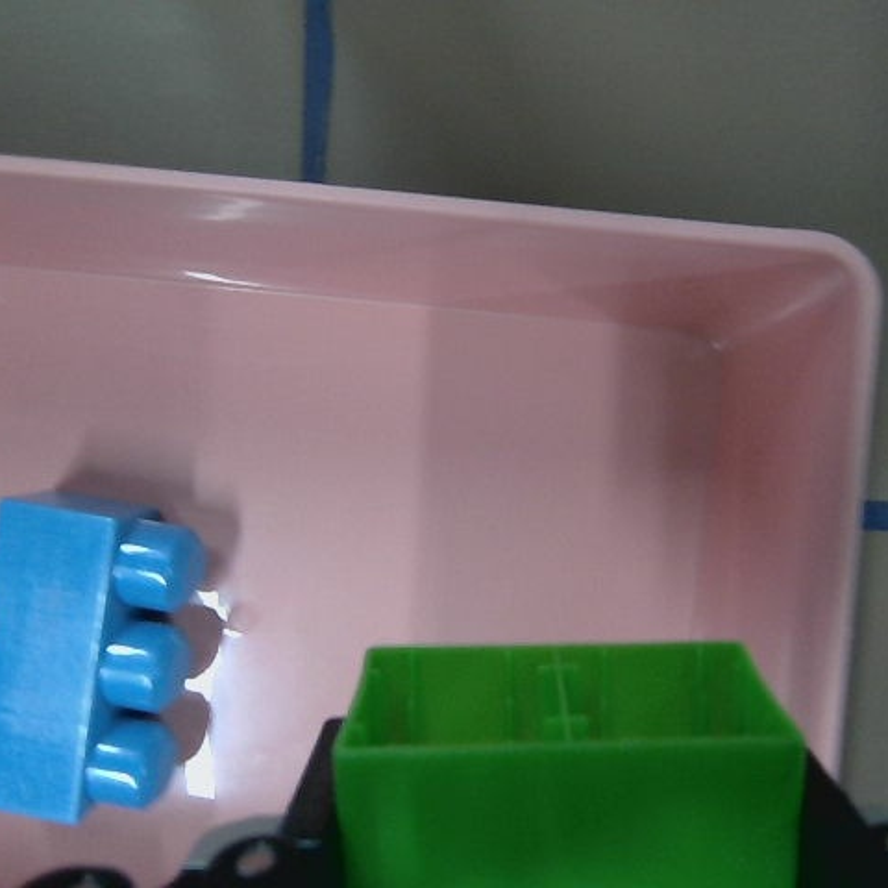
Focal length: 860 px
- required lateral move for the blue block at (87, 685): left
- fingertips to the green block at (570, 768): 4.3 cm
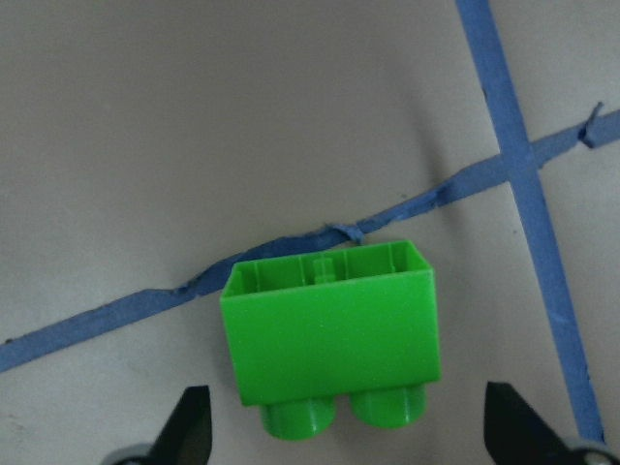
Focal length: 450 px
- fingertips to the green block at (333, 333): 3.9 cm
